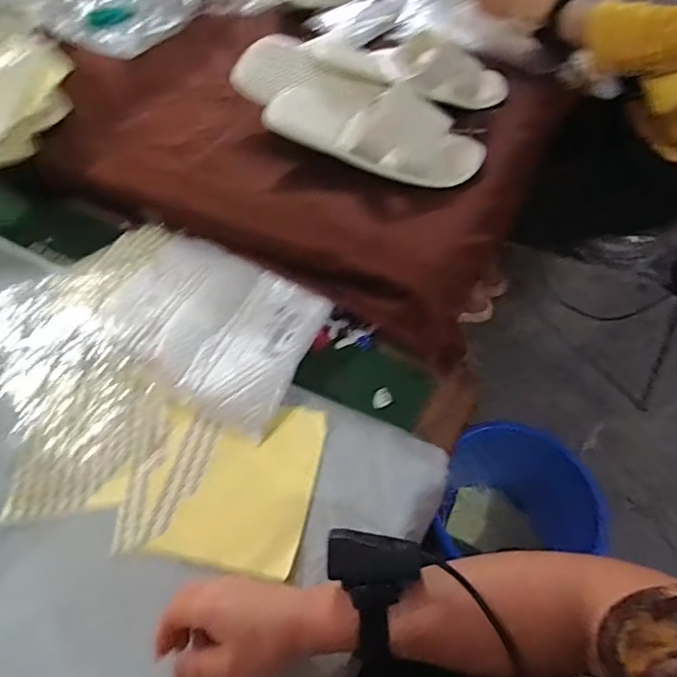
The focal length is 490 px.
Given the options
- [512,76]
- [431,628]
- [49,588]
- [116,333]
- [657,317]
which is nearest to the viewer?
[431,628]

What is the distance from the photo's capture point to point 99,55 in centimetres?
84.6

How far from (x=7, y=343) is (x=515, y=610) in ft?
2.076

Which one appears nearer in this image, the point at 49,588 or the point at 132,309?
the point at 49,588

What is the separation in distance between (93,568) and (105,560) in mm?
11

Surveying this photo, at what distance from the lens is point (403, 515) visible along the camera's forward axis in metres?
0.504

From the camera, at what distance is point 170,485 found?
519 millimetres

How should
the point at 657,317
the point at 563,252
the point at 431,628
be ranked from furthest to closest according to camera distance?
the point at 657,317 → the point at 563,252 → the point at 431,628

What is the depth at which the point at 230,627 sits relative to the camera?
1.251 feet

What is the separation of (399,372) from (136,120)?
0.566 m

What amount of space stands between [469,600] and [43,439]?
464 millimetres

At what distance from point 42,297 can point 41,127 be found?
9.78 inches

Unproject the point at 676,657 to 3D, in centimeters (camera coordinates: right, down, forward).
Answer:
(18.0, 17.0, 27.6)

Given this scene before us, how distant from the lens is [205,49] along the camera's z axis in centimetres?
82.4

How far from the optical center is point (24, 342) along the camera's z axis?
61.6cm

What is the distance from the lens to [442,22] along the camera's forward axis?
0.839 meters

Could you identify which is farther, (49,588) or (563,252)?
(563,252)

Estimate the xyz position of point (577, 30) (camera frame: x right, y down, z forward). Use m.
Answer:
(0.355, -0.460, 0.715)

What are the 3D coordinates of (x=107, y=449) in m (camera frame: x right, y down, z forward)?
(-0.252, 0.120, 0.540)

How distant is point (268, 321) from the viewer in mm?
592

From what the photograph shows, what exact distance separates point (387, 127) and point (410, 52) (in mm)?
186

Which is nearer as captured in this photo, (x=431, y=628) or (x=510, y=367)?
(x=431, y=628)

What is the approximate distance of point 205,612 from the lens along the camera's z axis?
0.391 m
